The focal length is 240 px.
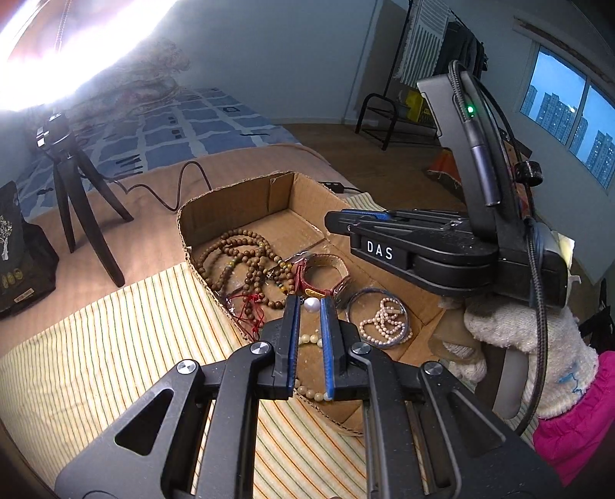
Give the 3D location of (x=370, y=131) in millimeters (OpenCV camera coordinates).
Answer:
(549, -976, 1878)

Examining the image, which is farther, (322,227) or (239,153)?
(239,153)

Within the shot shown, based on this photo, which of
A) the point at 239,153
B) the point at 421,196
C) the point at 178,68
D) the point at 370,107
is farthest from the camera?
the point at 370,107

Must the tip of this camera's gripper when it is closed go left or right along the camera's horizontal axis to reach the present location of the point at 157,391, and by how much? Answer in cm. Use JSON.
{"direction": "left", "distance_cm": 4.6}

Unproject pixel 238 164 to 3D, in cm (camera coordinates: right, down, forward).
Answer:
(-13.4, -15.0, 42.4)

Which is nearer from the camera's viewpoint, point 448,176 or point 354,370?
point 354,370

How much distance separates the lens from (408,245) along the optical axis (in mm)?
93

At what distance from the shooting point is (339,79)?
1579mm

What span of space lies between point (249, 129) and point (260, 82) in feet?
3.38

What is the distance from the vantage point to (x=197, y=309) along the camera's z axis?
210 mm

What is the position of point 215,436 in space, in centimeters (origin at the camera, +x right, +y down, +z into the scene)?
(-2.2, 4.7, 3.9)

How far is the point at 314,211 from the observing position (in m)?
0.31

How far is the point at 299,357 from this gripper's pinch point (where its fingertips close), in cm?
9.1

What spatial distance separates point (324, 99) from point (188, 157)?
160.3 centimetres

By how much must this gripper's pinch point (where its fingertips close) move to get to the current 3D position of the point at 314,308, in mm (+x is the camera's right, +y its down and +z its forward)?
(4, 1, -7)

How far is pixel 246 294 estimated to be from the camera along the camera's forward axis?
22.4 centimetres

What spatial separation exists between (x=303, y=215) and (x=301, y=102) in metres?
1.63

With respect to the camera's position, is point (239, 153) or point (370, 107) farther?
point (370, 107)

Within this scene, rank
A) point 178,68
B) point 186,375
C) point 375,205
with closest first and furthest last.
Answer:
point 186,375 < point 375,205 < point 178,68

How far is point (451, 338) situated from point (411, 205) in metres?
1.11

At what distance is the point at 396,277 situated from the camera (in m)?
0.25

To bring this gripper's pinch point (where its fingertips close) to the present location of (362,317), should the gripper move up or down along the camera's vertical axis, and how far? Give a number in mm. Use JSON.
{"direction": "down", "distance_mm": 43}

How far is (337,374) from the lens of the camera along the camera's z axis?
0.07 metres

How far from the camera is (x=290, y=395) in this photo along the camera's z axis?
0.07 meters

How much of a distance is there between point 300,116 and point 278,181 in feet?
5.42

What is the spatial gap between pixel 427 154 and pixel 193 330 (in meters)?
2.19

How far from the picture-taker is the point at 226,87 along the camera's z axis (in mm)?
1205
